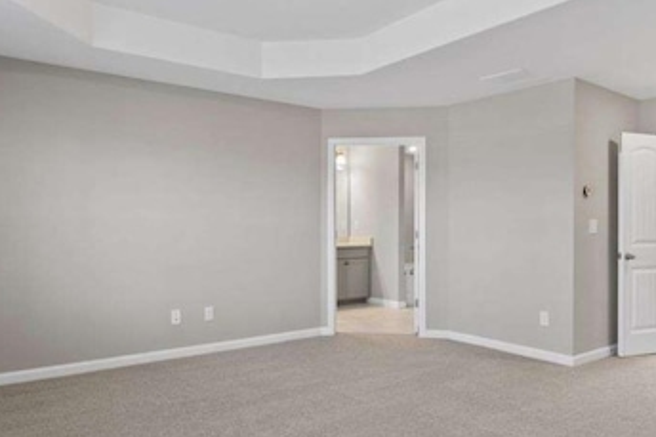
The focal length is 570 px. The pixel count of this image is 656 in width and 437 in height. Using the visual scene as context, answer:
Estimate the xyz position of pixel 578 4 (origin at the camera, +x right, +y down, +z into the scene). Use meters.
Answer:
(1.38, -1.17, 3.12)

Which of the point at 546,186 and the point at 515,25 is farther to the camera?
the point at 546,186

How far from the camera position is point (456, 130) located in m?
5.81

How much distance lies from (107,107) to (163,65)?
2.27 ft

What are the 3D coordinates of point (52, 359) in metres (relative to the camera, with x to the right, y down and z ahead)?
(-2.15, 1.10, 4.50)

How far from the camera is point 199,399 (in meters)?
3.91

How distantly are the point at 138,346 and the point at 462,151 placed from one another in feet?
11.7

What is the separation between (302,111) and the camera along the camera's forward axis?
19.5ft

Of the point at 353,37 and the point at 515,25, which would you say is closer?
the point at 515,25

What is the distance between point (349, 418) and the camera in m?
3.51

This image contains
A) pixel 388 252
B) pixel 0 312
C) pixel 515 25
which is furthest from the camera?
pixel 388 252

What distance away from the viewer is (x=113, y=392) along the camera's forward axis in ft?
13.4

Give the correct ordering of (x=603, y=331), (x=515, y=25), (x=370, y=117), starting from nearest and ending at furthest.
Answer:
1. (x=515, y=25)
2. (x=603, y=331)
3. (x=370, y=117)

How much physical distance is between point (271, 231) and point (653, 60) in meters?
3.62

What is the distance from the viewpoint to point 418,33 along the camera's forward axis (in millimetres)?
4039

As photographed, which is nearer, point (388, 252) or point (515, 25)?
point (515, 25)

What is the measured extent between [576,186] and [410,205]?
138 inches

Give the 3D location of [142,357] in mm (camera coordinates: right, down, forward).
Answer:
(-1581, 1188, 4902)

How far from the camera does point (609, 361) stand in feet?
16.1

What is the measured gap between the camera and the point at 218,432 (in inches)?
131

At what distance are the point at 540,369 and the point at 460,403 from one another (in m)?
1.23

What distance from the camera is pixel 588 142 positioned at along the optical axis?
4.98 meters

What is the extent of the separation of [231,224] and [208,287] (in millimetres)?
630
